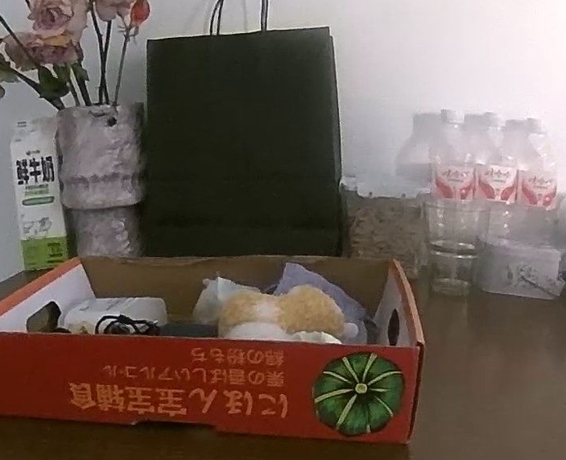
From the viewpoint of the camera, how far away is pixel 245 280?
598mm

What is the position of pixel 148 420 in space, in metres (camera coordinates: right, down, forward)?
(-0.095, 0.135, 0.403)

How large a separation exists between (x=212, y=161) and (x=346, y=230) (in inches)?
7.70

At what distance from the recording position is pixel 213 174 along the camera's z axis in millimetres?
795

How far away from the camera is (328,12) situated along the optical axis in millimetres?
840

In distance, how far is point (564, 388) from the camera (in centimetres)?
47.3

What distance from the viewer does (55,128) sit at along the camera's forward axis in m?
0.850

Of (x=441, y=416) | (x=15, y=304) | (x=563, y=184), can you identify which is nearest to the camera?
(x=441, y=416)

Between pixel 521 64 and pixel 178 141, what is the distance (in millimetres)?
504

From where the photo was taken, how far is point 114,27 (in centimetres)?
87.6

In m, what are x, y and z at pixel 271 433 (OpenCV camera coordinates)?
(-0.006, 0.136, 0.388)

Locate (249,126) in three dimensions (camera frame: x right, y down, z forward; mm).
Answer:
(-41, -137, 777)

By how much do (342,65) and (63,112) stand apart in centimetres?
40.1

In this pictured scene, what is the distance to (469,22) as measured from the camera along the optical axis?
2.664ft

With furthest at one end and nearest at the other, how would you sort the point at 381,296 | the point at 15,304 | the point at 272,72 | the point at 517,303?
the point at 272,72 → the point at 517,303 → the point at 381,296 → the point at 15,304

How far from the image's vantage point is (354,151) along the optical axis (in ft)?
2.865

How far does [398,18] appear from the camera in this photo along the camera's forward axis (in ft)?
2.715

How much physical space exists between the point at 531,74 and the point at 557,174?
0.492 ft

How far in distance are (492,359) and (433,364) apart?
0.062 meters

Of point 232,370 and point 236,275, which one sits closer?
point 232,370

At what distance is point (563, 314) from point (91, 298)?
550 millimetres

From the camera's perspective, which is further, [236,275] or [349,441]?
[236,275]
